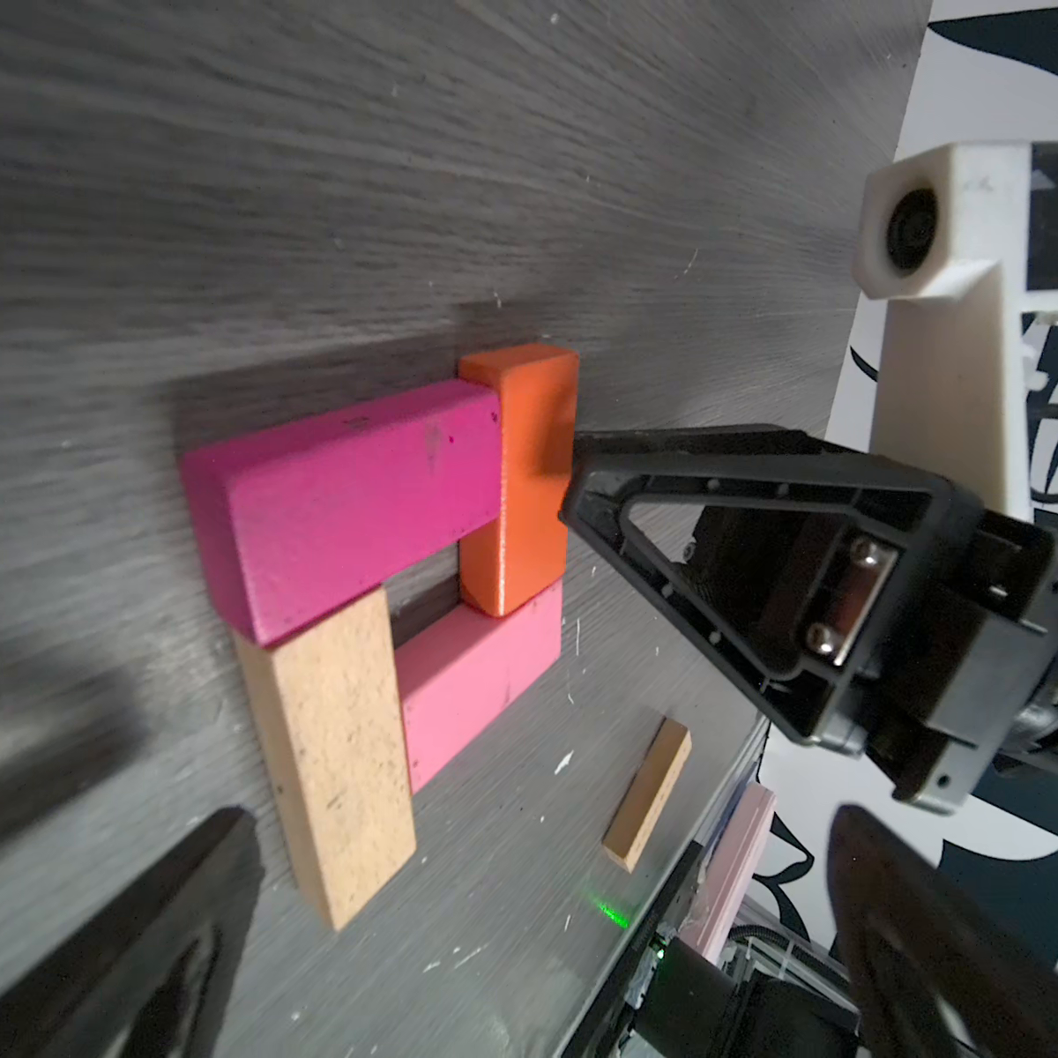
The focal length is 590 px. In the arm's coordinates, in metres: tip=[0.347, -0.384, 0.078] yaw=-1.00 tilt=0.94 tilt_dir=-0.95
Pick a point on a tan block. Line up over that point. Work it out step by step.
Tan block: pixel (339, 753)
Where the gripper would land: (351, 720)
Gap right in the image ≈ -0.004 m
Gap up in the image ≈ -0.006 m
Image right, in the arm's axes = (cos(yaw), sin(yaw)) = (cos(-1.00), sin(-1.00)) = (0.540, -0.841)
Image up, in the arm's axes = (-sin(yaw), cos(yaw)) = (0.841, 0.540)
Move = gap right × image right + gap up × image up = -0.004 × (0.540, -0.841) + (-0.006) × (0.841, 0.540) = (-0.007, 0.000) m
Goal = tip + move = (0.347, -0.384) + (-0.007, 0.000) = (0.340, -0.384) m
Length of the move = √((-0.007)² + 0.000²) = 0.007 m
Lined up before the move (within 0.02 m)? 0.007 < 0.02, so yes
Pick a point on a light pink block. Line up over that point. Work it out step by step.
Light pink block: pixel (471, 697)
Where the gripper would land: (351, 720)
Gap right in the image ≈ 0.034 m
Gap up in the image ≈ -0.019 m, ignoring height (the point only appears above the landing spot because of the viewpoint)
Image right, in the arm's axes = (cos(yaw), sin(yaw)) = (cos(-1.00), sin(-1.00)) = (0.540, -0.841)
Image up, in the arm's axes = (-sin(yaw), cos(yaw)) = (0.841, 0.540)
Move = gap right × image right + gap up × image up = 0.034 × (0.540, -0.841) + (-0.019) × (0.841, 0.540) = (0.002, -0.039) m
Goal = tip + move = (0.347, -0.384) + (0.002, -0.039) = (0.349, -0.423) m
Length of the move = √(0.002² + (-0.039)²) = 0.039 m
Lined up before the move (within 0.02 m)? 0.039 ≥ 0.02, so no
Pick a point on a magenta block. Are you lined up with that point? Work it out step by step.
Magenta block: pixel (352, 506)
Where the gripper would land: (351, 720)
Gap right in the image ≈ 0.005 m
Gap up in the image ≈ 0.043 m
Image right, in the arm's axes = (cos(yaw), sin(yaw)) = (cos(-1.00), sin(-1.00)) = (0.540, -0.841)
Image up, in the arm's axes = (-sin(yaw), cos(yaw)) = (0.841, 0.540)
Move = gap right × image right + gap up × image up = 0.005 × (0.540, -0.841) + 0.043 × (0.841, 0.540) = (0.039, 0.019) m
Goal = tip + move = (0.347, -0.384) + (0.039, 0.019) = (0.386, -0.365) m
Length of the move = √(0.039² + 0.019²) = 0.043 m
Lined up (within 0.02 m)? 0.043 ≥ 0.02, so no
